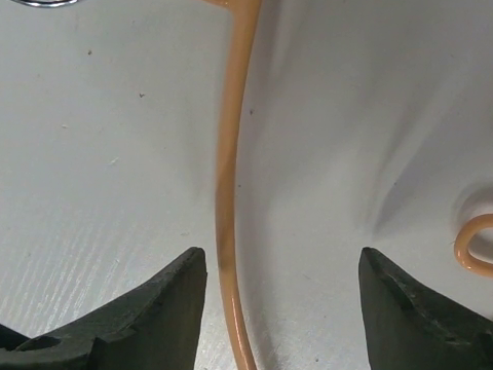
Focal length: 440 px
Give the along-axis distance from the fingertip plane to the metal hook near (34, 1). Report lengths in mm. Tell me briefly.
Roughly 58 millimeters ahead of the tips.

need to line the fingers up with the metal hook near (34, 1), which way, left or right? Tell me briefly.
Should be left.

